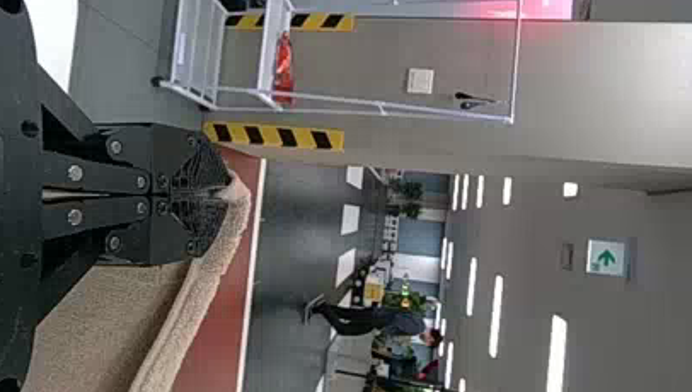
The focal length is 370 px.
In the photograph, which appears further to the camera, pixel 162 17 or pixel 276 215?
pixel 276 215

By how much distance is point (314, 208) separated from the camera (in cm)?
458.0

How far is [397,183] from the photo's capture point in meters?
14.658

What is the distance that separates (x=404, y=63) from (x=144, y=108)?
1238 mm

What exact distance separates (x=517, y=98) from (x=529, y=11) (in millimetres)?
468

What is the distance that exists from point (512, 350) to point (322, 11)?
15.924 feet

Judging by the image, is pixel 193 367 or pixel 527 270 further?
pixel 527 270

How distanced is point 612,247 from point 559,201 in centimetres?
139.4

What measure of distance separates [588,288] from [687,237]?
116.0 cm

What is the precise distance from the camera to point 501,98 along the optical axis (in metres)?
1.764

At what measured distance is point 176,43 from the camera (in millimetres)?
1654

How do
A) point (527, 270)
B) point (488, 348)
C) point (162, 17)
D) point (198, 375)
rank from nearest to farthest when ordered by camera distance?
point (162, 17), point (198, 375), point (527, 270), point (488, 348)

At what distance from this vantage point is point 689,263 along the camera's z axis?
1.958 metres

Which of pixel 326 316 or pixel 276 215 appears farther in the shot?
pixel 326 316

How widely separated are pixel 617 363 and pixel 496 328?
331.6cm

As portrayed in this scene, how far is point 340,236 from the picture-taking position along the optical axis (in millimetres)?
6387

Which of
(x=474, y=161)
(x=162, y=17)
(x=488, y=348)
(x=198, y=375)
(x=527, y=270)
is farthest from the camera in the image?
(x=488, y=348)

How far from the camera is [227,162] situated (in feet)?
7.857

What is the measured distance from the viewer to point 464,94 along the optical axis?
1.743 metres

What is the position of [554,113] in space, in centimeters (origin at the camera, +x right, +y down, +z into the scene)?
(98.1, -38.9, 170.8)

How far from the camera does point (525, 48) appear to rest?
1.754m

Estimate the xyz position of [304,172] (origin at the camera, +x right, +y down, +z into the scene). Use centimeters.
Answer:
(-45.4, -25.0, 403.5)

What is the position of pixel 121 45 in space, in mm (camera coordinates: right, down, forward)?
(-883, -595, 1451)
